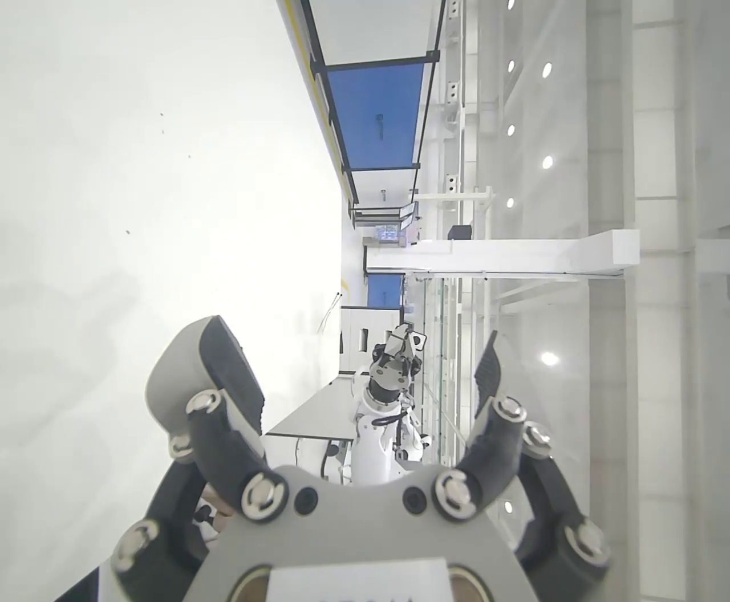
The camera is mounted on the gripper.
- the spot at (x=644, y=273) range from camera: 101.4 inches
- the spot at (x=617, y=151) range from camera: 109.8 inches
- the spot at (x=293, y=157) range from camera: 16.1 inches
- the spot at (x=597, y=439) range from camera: 122.1 inches
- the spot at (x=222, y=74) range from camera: 9.1 inches
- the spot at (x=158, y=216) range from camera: 6.9 inches
